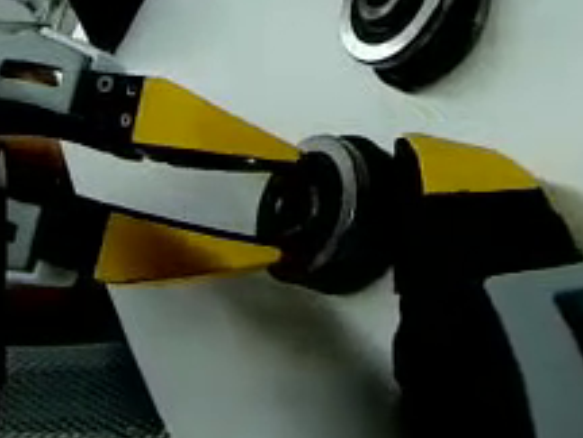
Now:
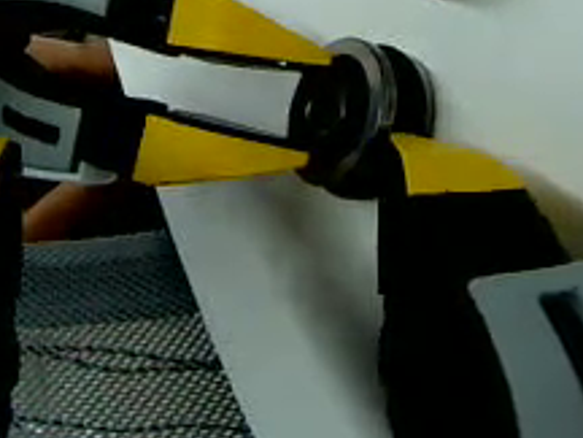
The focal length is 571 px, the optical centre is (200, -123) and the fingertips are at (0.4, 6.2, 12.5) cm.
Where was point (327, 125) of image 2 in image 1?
[299, 222]
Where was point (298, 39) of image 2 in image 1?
[267, 136]
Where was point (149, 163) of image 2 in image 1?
[111, 262]
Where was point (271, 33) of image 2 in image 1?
[239, 131]
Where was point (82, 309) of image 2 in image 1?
[25, 418]
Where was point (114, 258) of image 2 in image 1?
[63, 365]
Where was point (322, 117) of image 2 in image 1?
[293, 214]
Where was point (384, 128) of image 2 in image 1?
[357, 220]
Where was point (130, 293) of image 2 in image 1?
[80, 400]
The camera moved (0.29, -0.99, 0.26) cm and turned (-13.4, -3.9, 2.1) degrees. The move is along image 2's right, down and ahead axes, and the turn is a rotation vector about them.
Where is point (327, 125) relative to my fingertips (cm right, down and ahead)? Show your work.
Match in image 1: (299, 222)
Lens distortion: too large to triangulate
Estimated depth ≈ 13.4 cm
Right of the camera ≈ 3.3 cm
Down from the camera ≈ 6.3 cm
Offset = (right, down, depth) − fingertips = (3.3, 6.3, 13.4) − (0.4, 6.2, 12.5) = (2.9, 0.1, 0.9) cm
Would the fingertips close on that exact spot? maybe
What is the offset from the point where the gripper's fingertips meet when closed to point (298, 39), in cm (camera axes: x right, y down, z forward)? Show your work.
Match in image 1: (267, 136)
Lens distortion: too large to triangulate
Estimated depth ≈ 14.6 cm
Right of the camera ≈ 2.6 cm
Down from the camera ≈ 4.3 cm
Offset = (right, down, depth) − fingertips = (2.6, 4.3, 14.6) − (0.4, 6.2, 12.5) = (2.2, -1.9, 2.1) cm
Would the fingertips close on that exact spot? no
